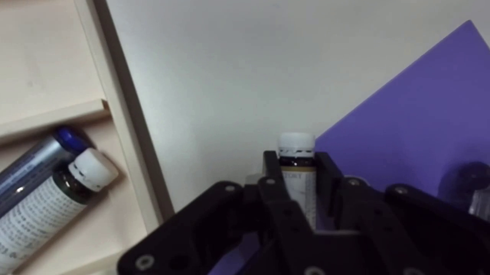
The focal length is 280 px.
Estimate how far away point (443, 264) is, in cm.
10.3
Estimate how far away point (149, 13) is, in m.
0.182
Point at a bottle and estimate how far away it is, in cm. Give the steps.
Pixel: (51, 205)
Edges: (32, 192), (62, 226)
Span in the image = √((62 − 32)² + (226 − 192)²) = 45 px
Real span ≈ 2.4 cm
Distance from the camera = focal length × real span ÷ span in the image = 280 × 2.4 ÷ 45 = 14.9 cm
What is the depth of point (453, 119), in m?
0.214
